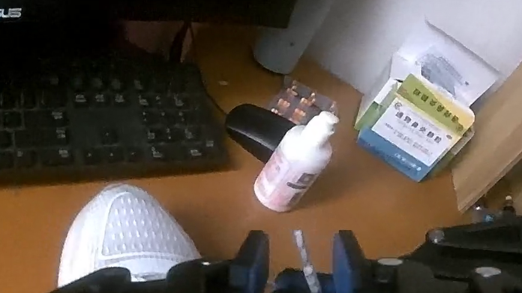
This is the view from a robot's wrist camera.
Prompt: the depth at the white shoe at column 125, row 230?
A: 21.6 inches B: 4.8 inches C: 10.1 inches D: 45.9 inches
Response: C

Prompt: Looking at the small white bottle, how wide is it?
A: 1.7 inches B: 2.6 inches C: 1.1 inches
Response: A

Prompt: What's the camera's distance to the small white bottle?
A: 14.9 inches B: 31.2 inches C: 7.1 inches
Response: A

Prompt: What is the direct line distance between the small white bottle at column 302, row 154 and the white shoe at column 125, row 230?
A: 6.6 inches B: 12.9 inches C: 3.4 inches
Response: A

